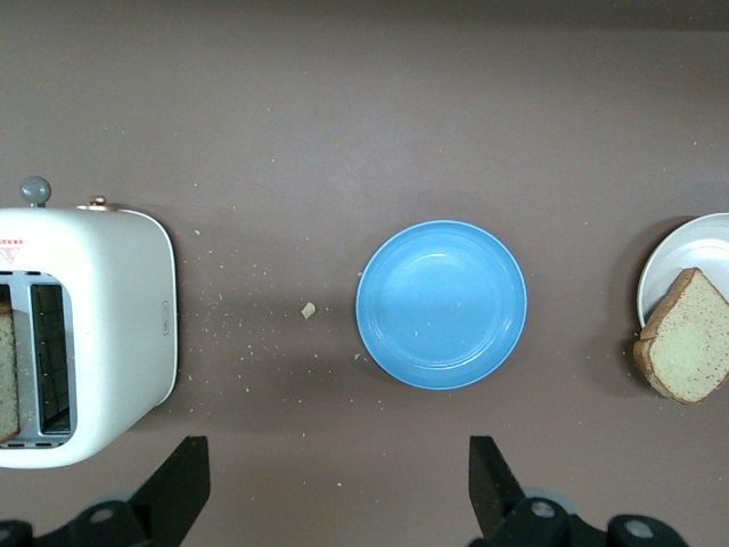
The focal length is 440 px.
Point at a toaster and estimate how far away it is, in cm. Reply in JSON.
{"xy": [89, 304], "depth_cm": 35.8}
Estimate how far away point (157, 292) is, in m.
0.461
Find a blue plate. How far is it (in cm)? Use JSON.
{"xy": [441, 293], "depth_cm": 52.4}
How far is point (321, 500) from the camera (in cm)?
55.7
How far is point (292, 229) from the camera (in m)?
0.516
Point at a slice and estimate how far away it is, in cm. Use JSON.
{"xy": [681, 348], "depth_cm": 49.9}
